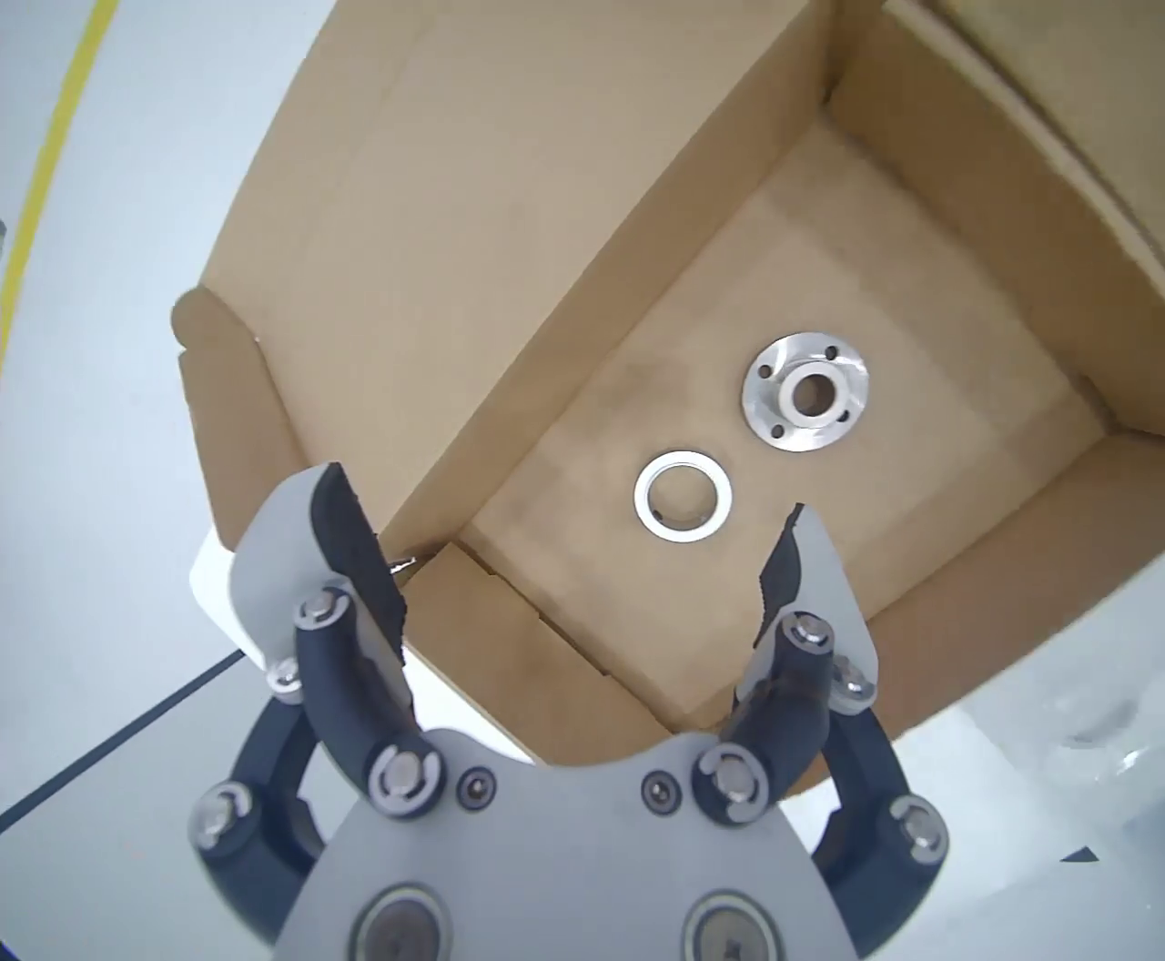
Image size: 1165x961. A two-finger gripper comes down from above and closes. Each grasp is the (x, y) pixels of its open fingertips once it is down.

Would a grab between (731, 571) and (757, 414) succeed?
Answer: No

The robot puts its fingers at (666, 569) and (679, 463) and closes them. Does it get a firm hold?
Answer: No

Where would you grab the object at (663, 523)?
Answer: [[616, 494], [751, 489]]

